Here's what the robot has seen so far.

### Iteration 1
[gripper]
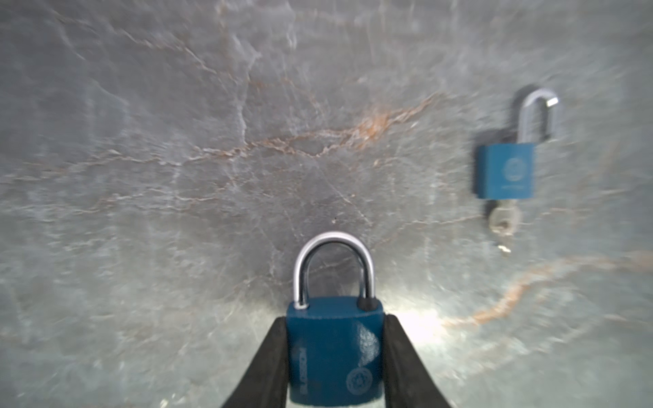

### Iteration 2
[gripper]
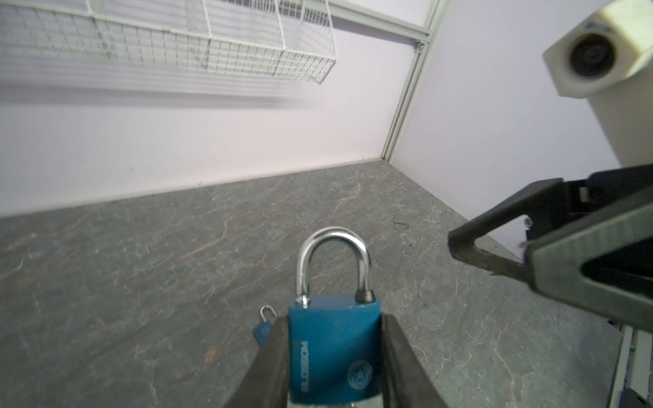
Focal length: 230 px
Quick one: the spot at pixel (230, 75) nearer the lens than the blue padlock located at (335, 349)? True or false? False
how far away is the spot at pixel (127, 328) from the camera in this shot 29.9 centimetres
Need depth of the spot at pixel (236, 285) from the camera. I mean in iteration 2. 37.2 centimetres
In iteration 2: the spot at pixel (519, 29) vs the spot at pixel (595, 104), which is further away The spot at pixel (519, 29)
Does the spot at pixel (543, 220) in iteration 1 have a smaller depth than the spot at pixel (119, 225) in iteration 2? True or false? True
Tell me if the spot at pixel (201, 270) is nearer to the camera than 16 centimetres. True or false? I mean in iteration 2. False
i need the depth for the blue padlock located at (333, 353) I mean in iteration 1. 8.0 centimetres
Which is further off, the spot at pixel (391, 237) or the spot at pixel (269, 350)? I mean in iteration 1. The spot at pixel (391, 237)
